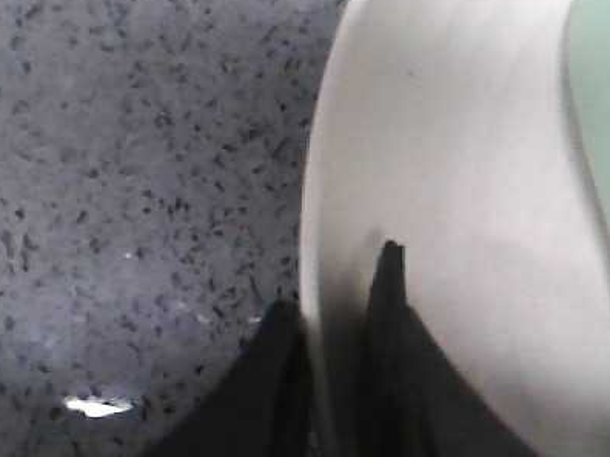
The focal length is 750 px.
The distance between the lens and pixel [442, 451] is 7.9 centimeters.
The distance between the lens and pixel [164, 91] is 15.2 centimeters.
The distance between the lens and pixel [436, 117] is 14.8 centimeters.
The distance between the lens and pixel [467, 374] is 15.1 centimeters.
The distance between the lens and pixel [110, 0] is 15.4 centimeters.
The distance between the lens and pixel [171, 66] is 15.2 centimeters.
